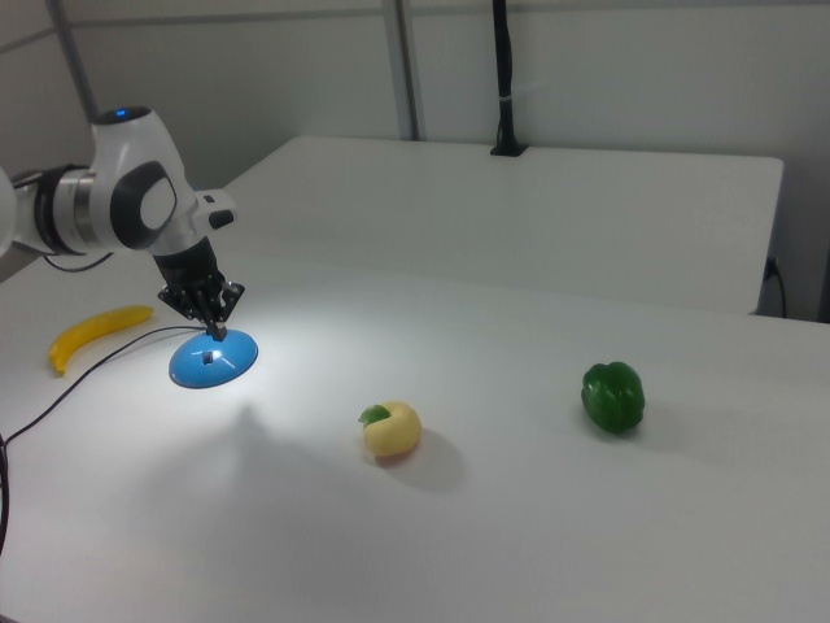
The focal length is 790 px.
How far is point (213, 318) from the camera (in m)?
1.12
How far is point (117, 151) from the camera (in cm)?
89.7
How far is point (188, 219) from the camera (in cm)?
100.1
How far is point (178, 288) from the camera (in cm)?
109.7
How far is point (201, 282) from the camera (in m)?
1.08
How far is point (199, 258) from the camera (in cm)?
104.0
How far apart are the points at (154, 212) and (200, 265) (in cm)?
14.8
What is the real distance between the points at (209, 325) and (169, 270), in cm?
12.3
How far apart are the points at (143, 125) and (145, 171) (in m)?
0.06
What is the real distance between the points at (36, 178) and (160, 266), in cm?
19.4
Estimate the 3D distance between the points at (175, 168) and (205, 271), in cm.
15.2
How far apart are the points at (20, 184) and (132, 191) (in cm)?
13.2
